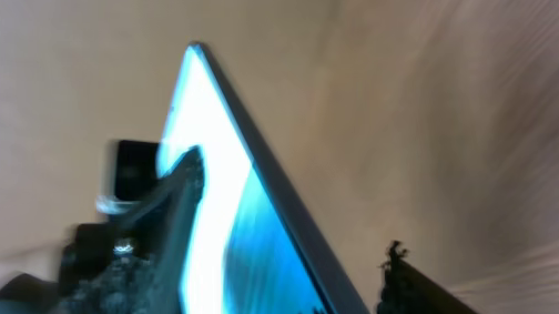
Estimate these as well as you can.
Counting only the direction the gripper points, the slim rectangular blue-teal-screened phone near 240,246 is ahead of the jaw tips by 1.6 centimetres.
